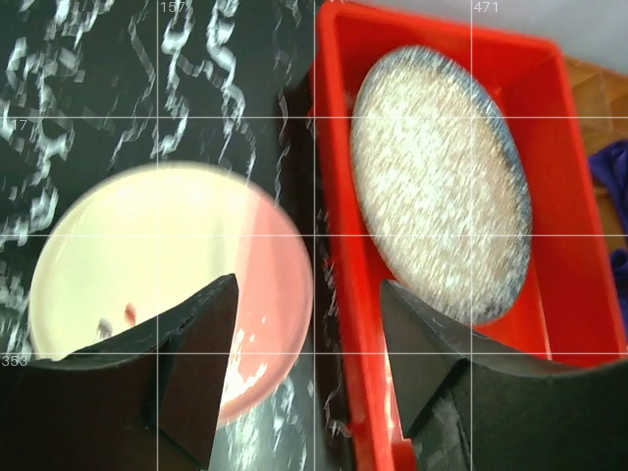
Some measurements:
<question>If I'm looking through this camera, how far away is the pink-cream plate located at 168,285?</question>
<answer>309 millimetres</answer>
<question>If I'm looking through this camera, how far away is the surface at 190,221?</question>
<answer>323 millimetres</answer>
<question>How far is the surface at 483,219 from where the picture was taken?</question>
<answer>409 millimetres</answer>
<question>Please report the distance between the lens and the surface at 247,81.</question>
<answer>364 millimetres</answer>
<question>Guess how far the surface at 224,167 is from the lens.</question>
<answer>342 millimetres</answer>
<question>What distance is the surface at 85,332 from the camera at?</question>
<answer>280 millimetres</answer>
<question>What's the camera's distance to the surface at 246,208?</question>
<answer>336 millimetres</answer>
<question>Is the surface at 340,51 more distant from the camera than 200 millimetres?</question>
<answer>yep</answer>
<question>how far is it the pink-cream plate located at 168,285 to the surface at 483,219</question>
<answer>321 millimetres</answer>
